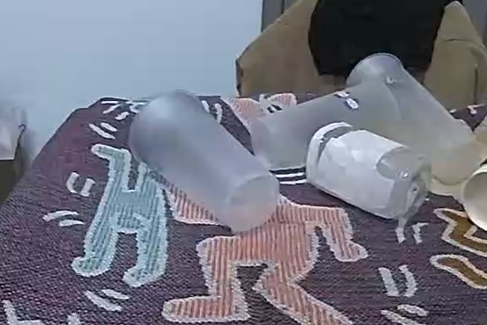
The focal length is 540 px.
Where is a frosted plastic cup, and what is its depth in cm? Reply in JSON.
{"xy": [177, 137], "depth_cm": 47.9}
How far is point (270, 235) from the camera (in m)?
0.451
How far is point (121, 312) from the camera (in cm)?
34.2
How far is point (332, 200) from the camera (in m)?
0.518
